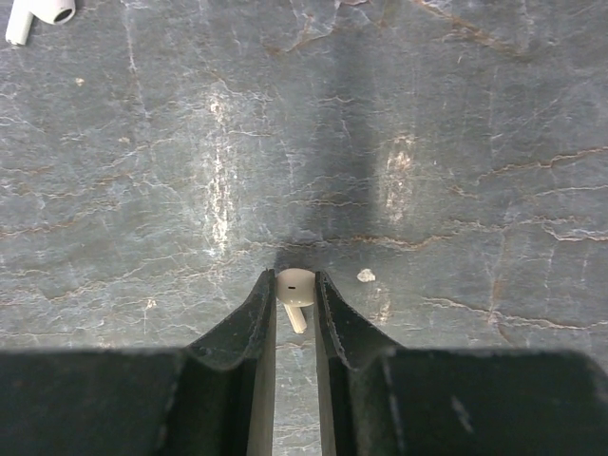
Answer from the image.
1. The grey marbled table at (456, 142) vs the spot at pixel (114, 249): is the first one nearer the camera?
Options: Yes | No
Yes
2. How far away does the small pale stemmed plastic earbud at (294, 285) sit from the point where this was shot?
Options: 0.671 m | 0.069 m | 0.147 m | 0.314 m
0.147 m
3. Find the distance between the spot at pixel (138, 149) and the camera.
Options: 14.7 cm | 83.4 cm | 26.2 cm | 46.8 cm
14.7 cm
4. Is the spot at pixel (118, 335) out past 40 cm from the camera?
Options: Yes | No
No
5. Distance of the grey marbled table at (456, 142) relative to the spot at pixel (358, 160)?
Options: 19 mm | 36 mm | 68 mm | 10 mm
36 mm
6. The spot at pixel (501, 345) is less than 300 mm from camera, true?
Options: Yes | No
Yes
